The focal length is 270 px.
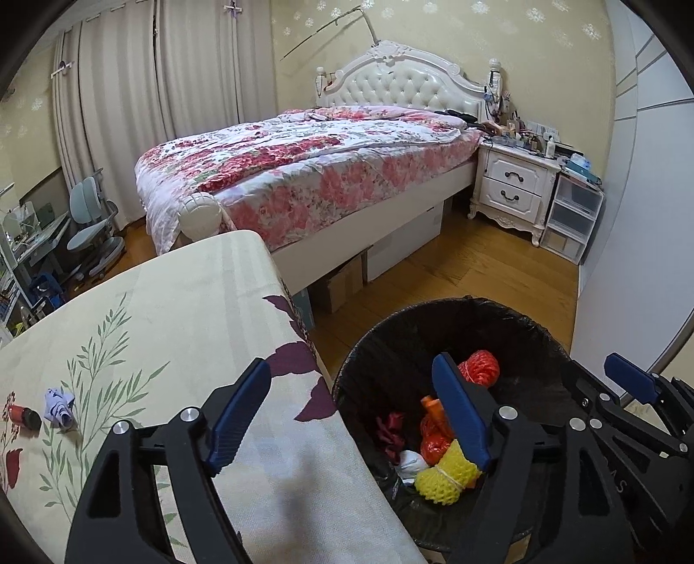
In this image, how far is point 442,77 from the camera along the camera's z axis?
144.8 cm

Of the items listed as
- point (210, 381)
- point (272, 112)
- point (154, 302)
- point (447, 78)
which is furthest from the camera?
point (272, 112)

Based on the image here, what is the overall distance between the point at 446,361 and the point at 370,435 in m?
0.191

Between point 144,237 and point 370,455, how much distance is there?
2.523 meters

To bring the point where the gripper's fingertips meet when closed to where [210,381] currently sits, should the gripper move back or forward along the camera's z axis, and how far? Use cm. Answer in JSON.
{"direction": "forward", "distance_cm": 2.7}

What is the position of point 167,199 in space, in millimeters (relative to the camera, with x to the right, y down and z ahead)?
(-424, -216, 492)

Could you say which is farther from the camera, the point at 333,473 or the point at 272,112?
the point at 272,112

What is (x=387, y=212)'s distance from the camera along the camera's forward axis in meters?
0.973

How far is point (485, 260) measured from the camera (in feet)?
4.265

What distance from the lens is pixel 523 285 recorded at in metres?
1.137

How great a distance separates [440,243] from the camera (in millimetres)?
1435

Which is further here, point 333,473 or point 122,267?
point 122,267

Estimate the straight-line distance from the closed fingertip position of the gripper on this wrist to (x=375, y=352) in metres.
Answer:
0.144

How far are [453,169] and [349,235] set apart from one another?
81.1cm

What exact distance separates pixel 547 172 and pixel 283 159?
4.735 feet

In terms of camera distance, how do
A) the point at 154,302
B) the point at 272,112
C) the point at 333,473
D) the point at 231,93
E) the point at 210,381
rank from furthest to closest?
1. the point at 272,112
2. the point at 231,93
3. the point at 154,302
4. the point at 210,381
5. the point at 333,473

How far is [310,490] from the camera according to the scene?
0.110 meters

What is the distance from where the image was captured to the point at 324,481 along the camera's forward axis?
11.5 centimetres

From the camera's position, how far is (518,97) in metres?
1.220

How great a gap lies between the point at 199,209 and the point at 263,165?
0.231 m

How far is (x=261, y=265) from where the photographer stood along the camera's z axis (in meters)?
0.261

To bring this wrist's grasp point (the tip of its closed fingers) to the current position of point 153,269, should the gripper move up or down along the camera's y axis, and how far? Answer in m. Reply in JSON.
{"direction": "up", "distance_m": 0.062}

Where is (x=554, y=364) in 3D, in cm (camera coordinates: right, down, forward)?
(23.7, 8.4, 23.0)

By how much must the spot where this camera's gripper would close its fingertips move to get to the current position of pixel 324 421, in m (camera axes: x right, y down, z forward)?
(-0.014, 0.041, 0.012)

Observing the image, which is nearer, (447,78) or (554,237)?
(554,237)

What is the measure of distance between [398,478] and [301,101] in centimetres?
342.3

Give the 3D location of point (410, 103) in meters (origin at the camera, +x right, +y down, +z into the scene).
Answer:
(0.504, -1.545, 1.743)
